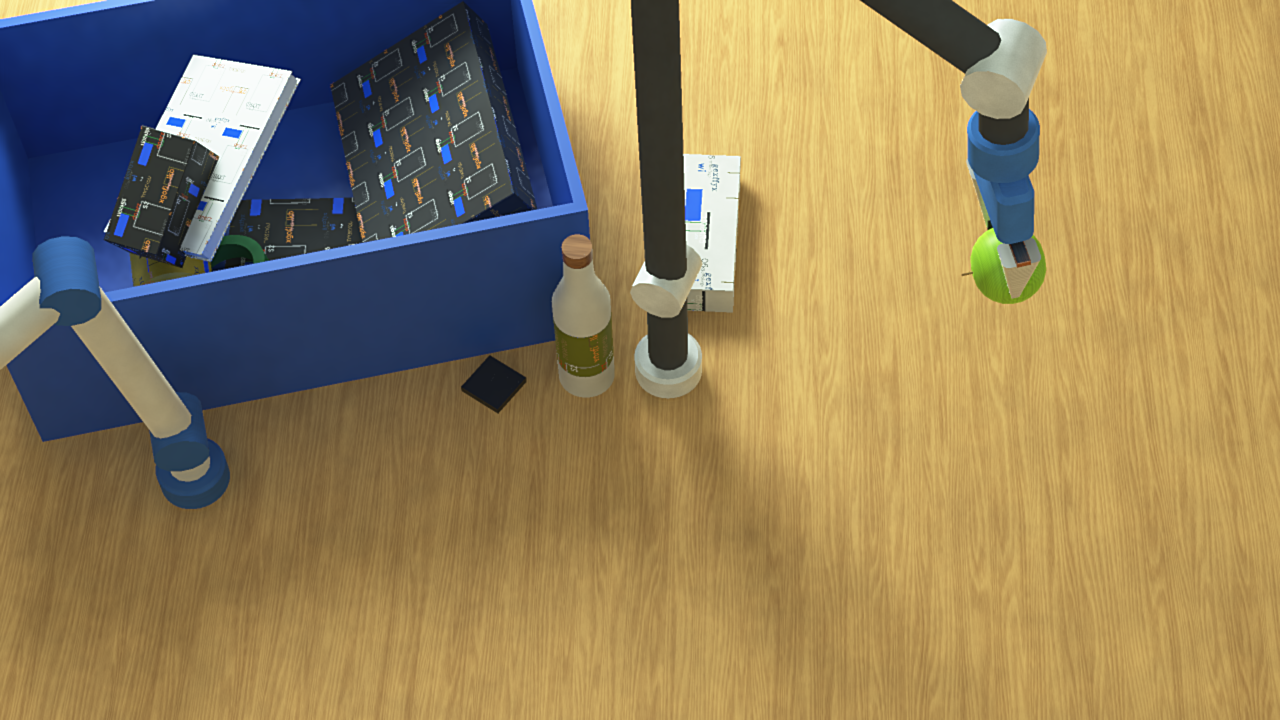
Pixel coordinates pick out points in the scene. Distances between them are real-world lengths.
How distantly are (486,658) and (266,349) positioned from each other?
1.312 feet

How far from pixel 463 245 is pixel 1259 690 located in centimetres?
89.8

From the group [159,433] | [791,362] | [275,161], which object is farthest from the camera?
[275,161]

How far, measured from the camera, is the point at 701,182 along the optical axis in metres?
2.480

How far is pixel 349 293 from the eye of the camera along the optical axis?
226.5cm

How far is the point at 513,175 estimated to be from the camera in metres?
2.363

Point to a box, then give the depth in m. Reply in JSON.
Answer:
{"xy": [160, 195], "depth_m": 2.268}

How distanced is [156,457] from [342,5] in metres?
0.574

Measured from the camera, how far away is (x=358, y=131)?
2504 millimetres

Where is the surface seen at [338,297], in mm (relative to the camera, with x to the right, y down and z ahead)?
(-307, -64, 2267)

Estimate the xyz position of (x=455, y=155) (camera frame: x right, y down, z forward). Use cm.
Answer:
(-19.9, -22.1, 240.6)

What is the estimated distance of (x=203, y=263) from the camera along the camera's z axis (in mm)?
2364

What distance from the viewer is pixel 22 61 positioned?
2.439 metres

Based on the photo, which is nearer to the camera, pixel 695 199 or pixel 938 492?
pixel 938 492

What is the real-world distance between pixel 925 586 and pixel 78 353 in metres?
0.885

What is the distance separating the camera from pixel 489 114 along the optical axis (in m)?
2.407

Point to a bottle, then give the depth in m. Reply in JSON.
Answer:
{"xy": [582, 323], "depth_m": 2.261}

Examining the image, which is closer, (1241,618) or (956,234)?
(1241,618)

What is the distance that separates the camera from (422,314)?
7.623 ft
